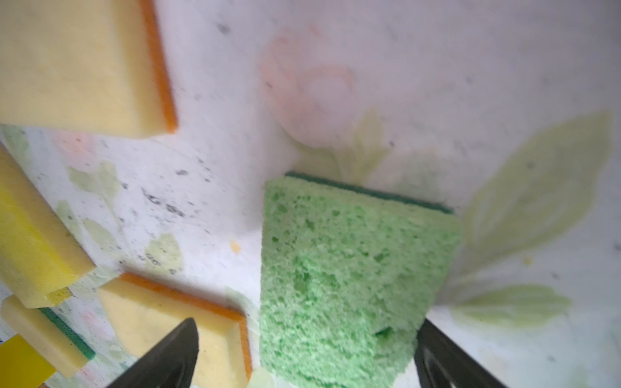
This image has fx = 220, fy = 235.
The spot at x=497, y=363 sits 10 cm from the camera.
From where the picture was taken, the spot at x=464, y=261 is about 9 cm away.
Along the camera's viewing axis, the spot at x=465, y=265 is 9 cm out.
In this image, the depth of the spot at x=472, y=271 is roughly 9 cm.
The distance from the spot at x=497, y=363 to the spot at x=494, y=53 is 12 cm.
